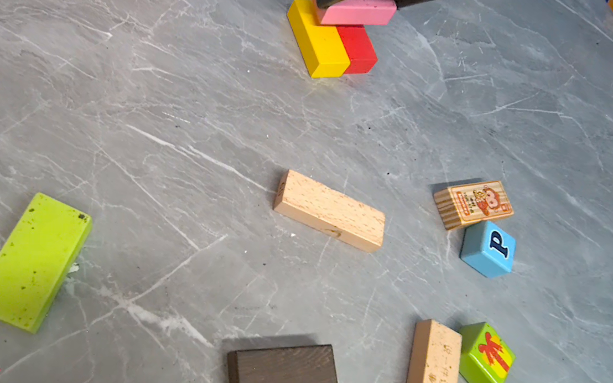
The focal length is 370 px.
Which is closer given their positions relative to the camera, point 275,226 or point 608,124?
point 275,226

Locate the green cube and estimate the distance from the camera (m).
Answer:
(486, 356), 0.260 m

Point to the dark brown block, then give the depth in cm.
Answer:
[283,379], 19.2 cm

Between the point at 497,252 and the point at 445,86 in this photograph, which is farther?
the point at 445,86

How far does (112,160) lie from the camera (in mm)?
210

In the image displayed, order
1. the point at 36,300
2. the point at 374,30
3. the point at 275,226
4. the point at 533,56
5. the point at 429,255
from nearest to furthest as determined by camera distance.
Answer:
the point at 36,300 < the point at 275,226 < the point at 429,255 < the point at 374,30 < the point at 533,56

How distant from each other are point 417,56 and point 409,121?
0.077m

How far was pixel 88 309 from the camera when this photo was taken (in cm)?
17.1

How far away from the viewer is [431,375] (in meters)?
0.240

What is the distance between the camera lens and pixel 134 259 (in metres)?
0.193

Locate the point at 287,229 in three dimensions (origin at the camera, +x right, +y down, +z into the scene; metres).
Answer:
(-0.015, 0.025, 0.250)

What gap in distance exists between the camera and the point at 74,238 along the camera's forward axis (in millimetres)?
169

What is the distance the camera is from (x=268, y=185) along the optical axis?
25.6 cm

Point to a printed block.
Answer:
(471, 203)

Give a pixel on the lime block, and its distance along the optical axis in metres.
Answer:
[31,262], 0.155 metres

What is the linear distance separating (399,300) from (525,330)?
11.4cm

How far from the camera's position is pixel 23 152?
186 mm

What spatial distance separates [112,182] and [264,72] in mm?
145

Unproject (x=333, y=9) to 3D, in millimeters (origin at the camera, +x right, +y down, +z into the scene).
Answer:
(15, -125, 306)

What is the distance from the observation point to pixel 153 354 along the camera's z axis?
17.8 cm

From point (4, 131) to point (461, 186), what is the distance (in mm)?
318
